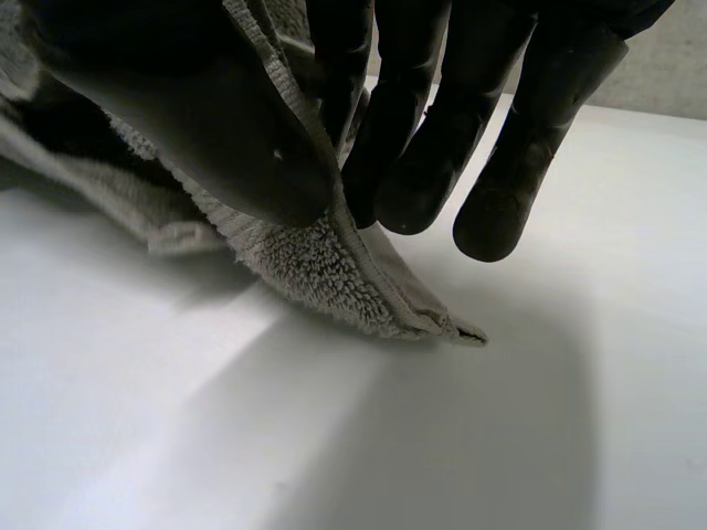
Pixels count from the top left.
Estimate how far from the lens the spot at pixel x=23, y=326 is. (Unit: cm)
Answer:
I'd estimate 13.5 cm.
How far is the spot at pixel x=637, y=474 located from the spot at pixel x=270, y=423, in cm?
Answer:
I get 9.0 cm.
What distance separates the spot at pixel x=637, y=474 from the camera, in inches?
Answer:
It's about 4.0 in away.
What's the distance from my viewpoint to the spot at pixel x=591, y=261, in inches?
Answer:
About 7.3 in.
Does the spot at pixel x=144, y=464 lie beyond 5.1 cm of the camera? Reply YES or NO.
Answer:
YES
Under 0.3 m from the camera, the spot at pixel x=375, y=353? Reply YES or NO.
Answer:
YES
